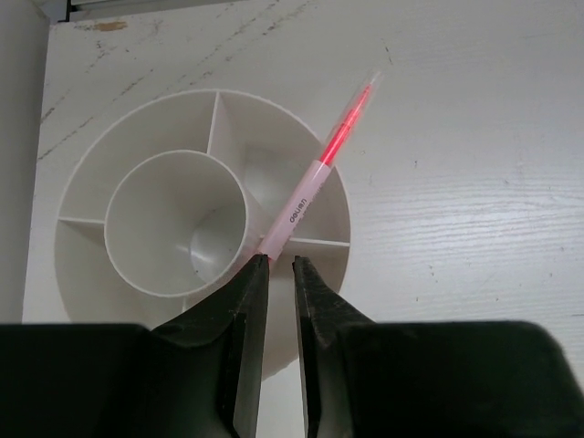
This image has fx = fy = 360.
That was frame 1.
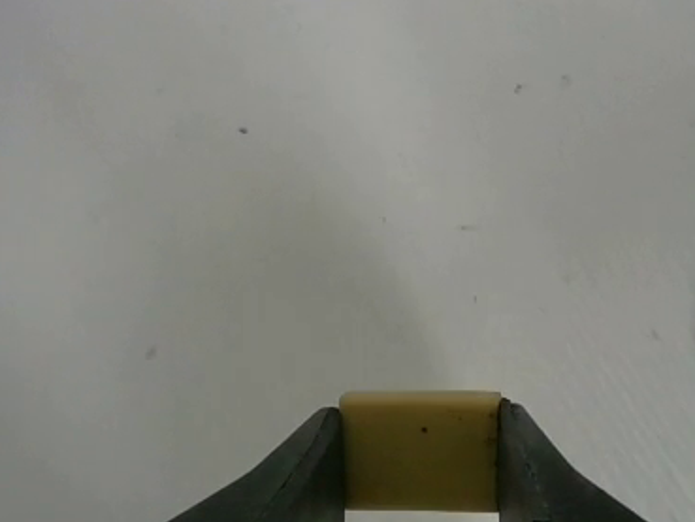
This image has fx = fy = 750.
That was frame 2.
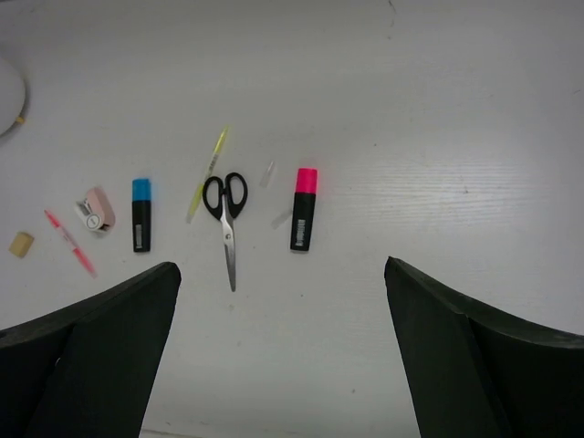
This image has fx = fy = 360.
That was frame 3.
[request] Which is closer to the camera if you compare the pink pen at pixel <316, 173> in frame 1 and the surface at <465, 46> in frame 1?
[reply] The pink pen at pixel <316, 173> in frame 1
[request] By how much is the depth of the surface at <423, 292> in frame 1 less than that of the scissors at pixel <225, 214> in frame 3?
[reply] 24.2 cm
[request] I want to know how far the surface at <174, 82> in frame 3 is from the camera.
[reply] 55.1 cm
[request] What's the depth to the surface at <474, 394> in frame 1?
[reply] 3.0 cm
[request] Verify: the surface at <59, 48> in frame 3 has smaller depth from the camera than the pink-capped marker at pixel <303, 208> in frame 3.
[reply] Nope
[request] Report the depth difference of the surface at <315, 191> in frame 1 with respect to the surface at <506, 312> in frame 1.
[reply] -6.7 cm
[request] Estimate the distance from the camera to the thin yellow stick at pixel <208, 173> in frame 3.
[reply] 50.7 cm
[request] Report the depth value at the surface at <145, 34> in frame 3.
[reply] 58.2 cm
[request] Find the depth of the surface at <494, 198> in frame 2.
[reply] 19.6 cm
